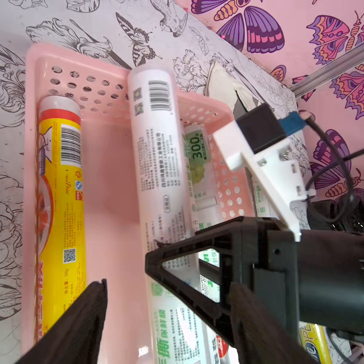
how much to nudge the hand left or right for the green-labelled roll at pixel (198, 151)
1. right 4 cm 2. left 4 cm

1.

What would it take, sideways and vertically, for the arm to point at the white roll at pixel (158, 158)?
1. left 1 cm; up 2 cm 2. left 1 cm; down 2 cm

1.

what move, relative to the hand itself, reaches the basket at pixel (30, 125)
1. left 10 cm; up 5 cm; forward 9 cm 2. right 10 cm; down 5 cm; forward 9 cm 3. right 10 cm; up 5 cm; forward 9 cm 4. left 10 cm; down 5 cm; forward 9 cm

1.

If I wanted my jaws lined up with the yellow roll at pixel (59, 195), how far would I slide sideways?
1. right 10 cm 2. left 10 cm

2.

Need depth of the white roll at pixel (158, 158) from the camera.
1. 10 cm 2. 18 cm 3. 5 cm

2.

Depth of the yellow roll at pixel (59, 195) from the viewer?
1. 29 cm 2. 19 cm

2.

